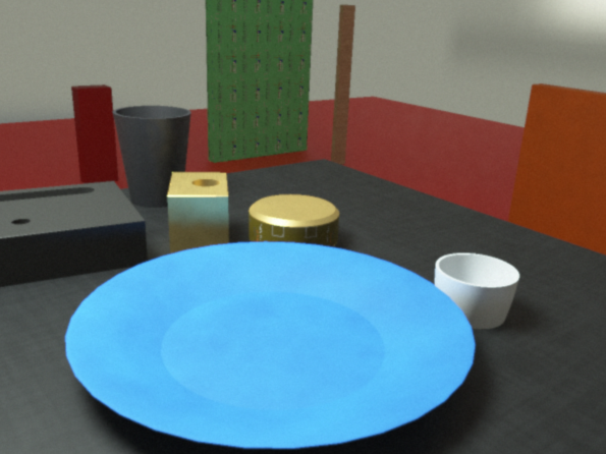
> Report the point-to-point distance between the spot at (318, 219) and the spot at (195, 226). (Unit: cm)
10.9
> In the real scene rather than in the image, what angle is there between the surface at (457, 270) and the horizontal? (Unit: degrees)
84
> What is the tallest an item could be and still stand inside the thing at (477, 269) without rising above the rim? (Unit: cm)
3.3
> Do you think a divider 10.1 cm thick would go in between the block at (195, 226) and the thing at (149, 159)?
No
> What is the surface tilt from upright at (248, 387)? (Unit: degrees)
90
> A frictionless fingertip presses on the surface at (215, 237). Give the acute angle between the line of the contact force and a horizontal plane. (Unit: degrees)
0
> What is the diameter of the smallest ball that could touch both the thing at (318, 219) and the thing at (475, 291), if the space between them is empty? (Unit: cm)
11.9
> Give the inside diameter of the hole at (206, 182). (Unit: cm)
2.6
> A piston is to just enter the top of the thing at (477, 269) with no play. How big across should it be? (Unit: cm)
5.7
